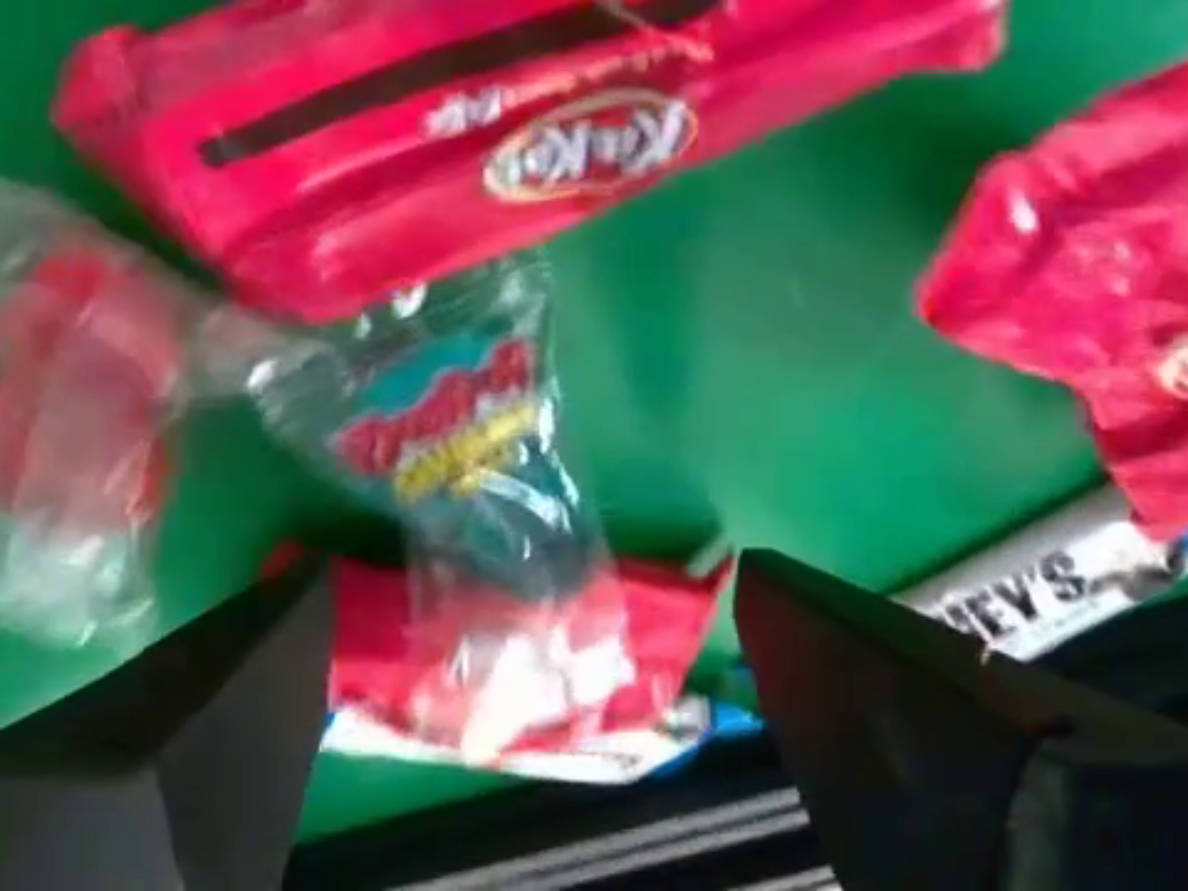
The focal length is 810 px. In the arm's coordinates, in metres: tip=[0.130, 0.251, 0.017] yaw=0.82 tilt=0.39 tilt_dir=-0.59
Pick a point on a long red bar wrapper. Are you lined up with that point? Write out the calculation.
Long red bar wrapper: pixel (511, 122)
Where the gripper would land: (551, 575)
Error right in the picture: about -0.007 m
Error up in the picture: about 0.058 m
Picture right, in the arm's axes = (cos(yaw), sin(yaw)) = (cos(0.82), sin(0.82)) = (0.682, 0.731)
Picture up, in the arm's axes = (-sin(yaw), cos(yaw)) = (-0.731, 0.682)
Move = error right * picture right + error up * picture up = -0.007 * (0.682, 0.731) + 0.058 * (-0.731, 0.682) = (-0.047, 0.034) m
Target = tip + move = (0.130, 0.251) + (-0.047, 0.034) = (0.083, 0.285) m
Distance to move = sqrt((-0.047)^2 + 0.034^2) = 0.058 m
Lined up (within 0.02 m)? 0.058 >= 0.02, so no
